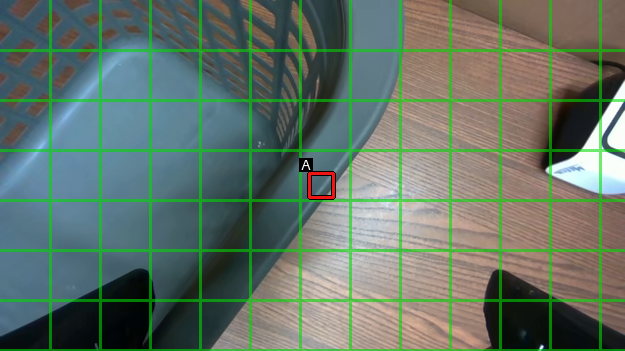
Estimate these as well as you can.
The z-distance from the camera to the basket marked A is 3 in.
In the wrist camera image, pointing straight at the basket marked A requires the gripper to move up.
